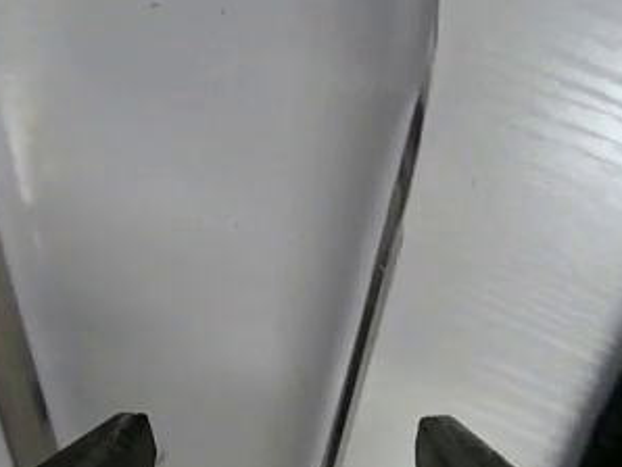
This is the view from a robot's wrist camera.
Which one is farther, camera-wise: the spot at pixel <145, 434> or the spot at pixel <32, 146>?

The spot at pixel <32, 146>

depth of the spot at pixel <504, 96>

185 millimeters

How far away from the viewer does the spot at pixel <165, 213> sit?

189 millimeters

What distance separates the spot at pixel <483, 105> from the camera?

185 millimeters

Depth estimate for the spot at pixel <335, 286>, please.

185 millimeters

